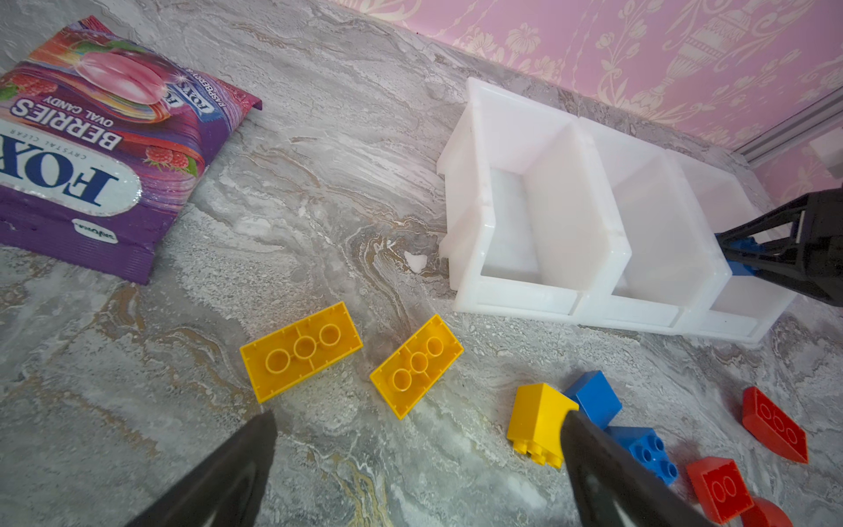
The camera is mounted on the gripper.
The left/right displacement of the candy bag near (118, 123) relative to the tool tip is 18.9 centimeters left.
Ignoring sideways offset, the yellow brick near (542, 407) is ahead of the fingertips along the gripper's pointing direction by 8.0 centimeters.
For the fingers to line up with the yellow lego near (305, 346), the hand should shift 6.9 centimeters left.
The side-to-side move that centers the gripper on the yellow brick near (542, 407) is 8.9 centimeters right.
The side-to-side move that centers the gripper on the blue brick near (589, 392) is 14.4 centimeters right.
